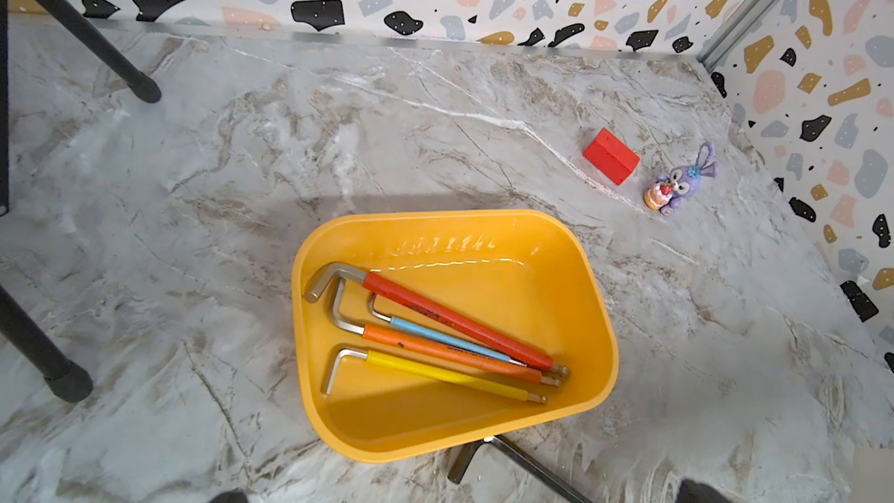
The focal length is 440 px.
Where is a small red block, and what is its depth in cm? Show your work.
Position in the image: (613, 158)
Edge pixels: (593, 141), (631, 173)
Apparent span = √((631 - 593)² + (173 - 141)²) = 50 px
Real span ≈ 5.6 cm
Distance = focal length × real span / apparent span = 440 × 5.6 / 50 = 49.3 cm
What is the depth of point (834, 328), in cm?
55.9
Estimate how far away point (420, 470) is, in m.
0.329
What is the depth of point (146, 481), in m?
0.274
